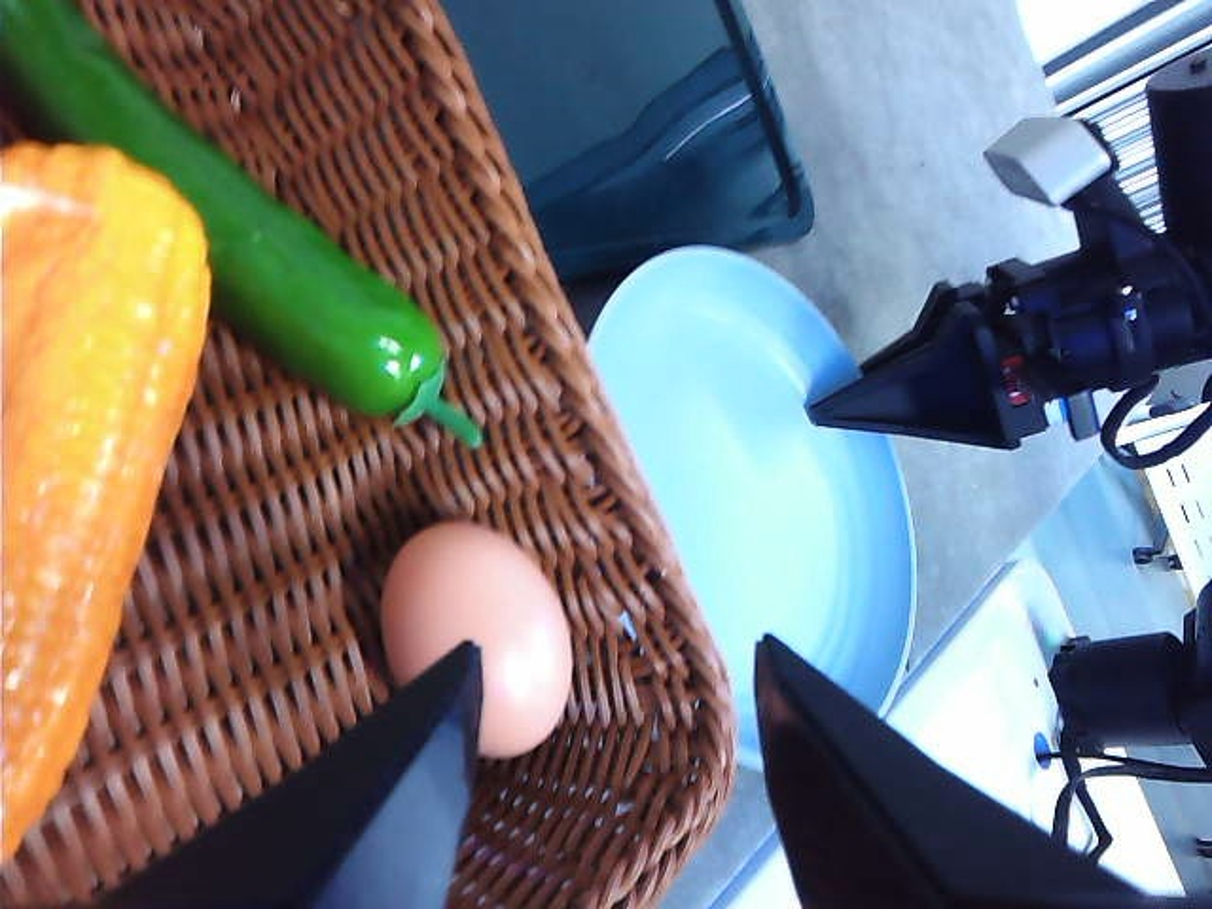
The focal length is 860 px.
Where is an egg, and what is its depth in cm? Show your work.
Location: (461, 582)
Edges: (394, 558), (563, 704)
Apparent size = sqrt((563 - 394)^2 + (704 - 558)^2) = 223 px
Real size: about 5.6 cm
Depth = focal length * real size / apparent size = 860 * 5.6 / 223 = 21.6 cm
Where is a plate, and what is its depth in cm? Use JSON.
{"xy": [784, 510], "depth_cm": 38.0}
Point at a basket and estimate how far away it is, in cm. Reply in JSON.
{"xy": [347, 105], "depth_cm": 23.2}
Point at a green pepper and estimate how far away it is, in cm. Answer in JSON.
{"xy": [343, 330], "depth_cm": 20.5}
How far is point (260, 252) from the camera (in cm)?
20.1
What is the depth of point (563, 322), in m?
0.233
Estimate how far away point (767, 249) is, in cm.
42.8
